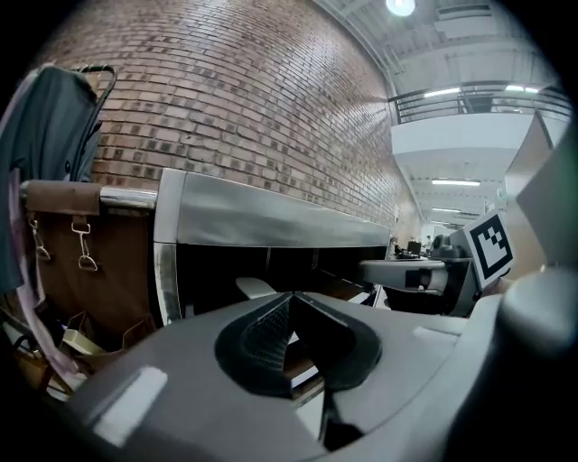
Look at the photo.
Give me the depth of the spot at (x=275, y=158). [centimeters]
It's roughly 73.0 centimeters from the lens.

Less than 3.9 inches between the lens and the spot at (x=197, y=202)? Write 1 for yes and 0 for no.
0

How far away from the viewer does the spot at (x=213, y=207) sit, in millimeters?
It's roughly 144 millimeters from the lens.

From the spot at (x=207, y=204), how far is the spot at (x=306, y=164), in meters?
Roughly 0.856 meters.

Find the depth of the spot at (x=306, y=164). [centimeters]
86.6 centimeters from the camera.

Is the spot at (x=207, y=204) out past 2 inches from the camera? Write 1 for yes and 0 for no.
1

